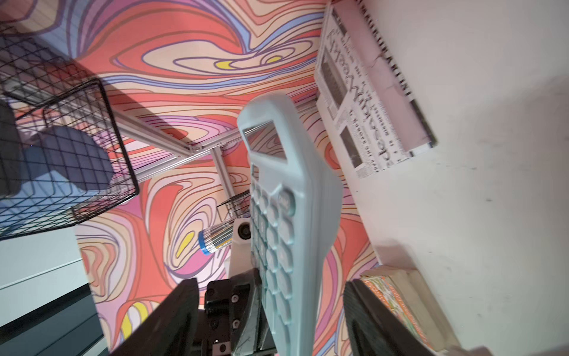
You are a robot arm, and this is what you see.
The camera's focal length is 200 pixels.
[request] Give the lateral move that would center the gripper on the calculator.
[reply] 9 mm to the right
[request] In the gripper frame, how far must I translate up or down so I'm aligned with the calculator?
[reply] 32 mm up
